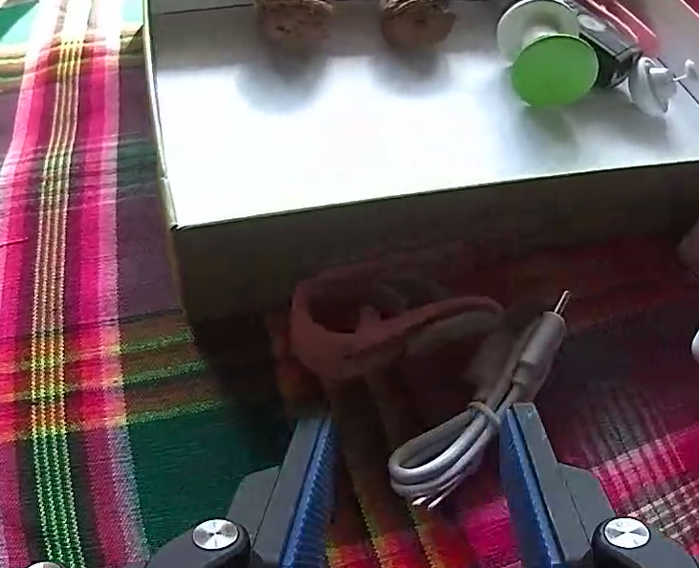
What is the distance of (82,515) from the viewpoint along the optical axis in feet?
0.369

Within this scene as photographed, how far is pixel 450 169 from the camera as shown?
0.599 ft

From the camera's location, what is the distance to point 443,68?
0.214 meters

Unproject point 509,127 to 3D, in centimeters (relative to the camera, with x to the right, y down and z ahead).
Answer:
(5.6, -5.6, 19.9)

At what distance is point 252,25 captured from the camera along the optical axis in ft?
0.702

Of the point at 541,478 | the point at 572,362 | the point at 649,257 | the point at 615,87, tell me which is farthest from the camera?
the point at 615,87

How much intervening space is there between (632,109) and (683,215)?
67 mm

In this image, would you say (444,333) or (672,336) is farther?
(672,336)

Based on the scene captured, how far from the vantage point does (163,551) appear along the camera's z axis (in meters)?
0.077

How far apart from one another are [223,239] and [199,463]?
1.93 inches

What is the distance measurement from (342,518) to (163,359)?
5.6 centimetres

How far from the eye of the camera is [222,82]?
0.630ft

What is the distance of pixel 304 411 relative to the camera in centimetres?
13.4

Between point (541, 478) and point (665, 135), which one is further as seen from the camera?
point (665, 135)

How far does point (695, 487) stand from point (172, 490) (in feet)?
0.431

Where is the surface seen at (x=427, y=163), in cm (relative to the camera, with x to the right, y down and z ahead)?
(2.4, -3.8, 18.3)

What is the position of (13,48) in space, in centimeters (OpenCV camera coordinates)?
(-13.8, -9.2, 19.6)

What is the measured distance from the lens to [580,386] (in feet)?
0.478

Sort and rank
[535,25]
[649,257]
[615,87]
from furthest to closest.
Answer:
[615,87], [535,25], [649,257]

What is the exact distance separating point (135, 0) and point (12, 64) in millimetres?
61

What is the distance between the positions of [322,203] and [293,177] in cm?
5.2

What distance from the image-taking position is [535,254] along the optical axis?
168 millimetres

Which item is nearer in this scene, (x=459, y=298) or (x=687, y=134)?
(x=459, y=298)
